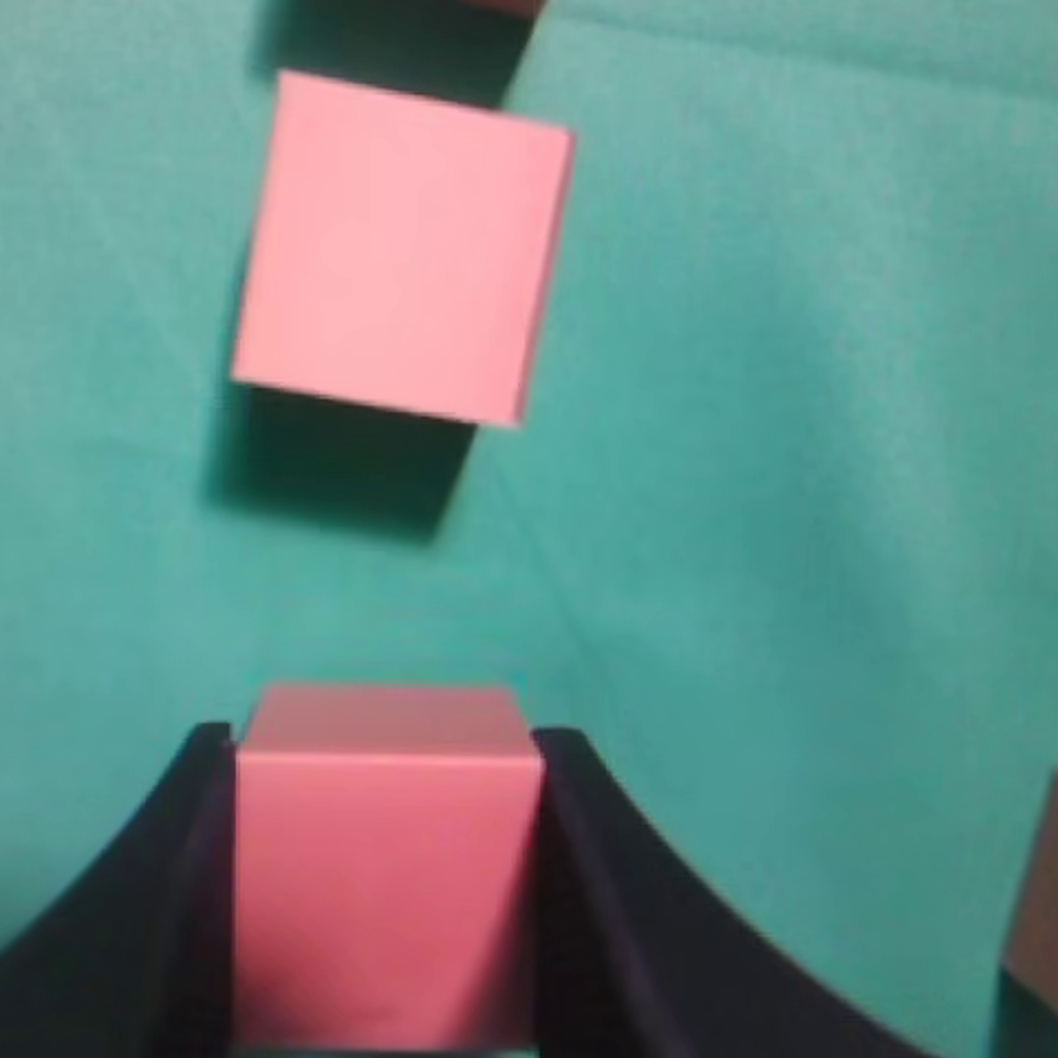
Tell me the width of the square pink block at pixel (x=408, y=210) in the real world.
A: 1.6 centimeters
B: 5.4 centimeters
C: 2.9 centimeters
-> C: 2.9 centimeters
